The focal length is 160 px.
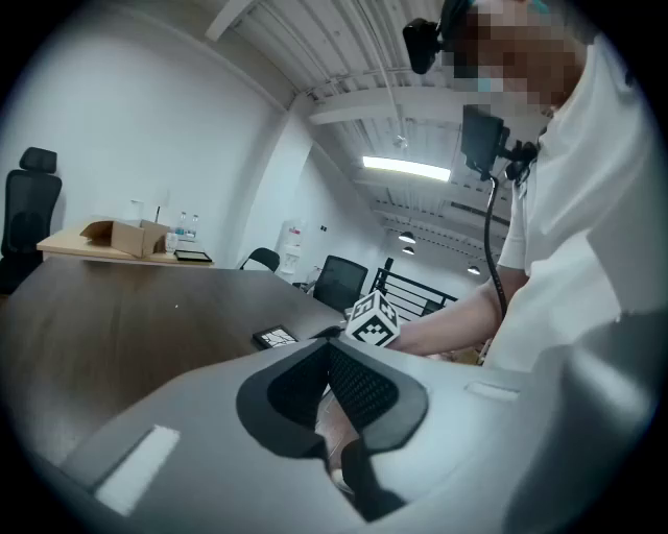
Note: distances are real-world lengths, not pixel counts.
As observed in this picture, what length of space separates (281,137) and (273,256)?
1.281 m

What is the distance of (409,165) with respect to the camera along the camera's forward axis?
4.960ft

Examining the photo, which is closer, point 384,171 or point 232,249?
point 232,249

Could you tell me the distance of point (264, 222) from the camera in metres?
1.649

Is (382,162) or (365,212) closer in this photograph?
(382,162)

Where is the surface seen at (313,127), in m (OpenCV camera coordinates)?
(-0.258, -1.736, 1.615)

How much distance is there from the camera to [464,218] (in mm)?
2487

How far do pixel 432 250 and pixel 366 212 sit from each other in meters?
2.316

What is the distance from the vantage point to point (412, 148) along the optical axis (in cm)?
176.5

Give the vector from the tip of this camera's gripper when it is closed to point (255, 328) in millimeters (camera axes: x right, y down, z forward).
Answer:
(-228, 123, 287)

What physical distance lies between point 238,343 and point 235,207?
64.46 inches

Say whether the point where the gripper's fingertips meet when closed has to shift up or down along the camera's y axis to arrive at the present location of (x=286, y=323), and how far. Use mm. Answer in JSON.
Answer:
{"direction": "down", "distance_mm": 137}

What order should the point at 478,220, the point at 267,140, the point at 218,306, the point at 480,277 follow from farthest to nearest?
1. the point at 480,277
2. the point at 478,220
3. the point at 267,140
4. the point at 218,306

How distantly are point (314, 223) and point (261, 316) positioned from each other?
237.7 cm

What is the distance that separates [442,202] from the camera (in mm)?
2879

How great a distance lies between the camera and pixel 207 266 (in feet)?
2.206

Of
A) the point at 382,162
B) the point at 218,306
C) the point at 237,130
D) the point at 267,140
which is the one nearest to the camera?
the point at 218,306

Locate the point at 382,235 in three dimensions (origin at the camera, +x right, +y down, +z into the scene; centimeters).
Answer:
(166.5, -102.5, 524.7)

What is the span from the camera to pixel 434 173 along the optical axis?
143.6 centimetres

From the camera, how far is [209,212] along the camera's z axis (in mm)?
1251

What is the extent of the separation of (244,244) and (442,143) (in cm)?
261.7

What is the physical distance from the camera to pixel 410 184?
2.428m

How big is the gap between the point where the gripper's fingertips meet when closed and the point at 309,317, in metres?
0.502

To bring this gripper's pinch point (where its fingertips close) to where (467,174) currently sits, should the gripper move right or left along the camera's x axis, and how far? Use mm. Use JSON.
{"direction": "right", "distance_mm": 1957}

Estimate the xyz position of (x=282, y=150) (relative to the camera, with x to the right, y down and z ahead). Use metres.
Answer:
(-0.562, -1.244, 1.451)

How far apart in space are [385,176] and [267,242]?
7.813 feet
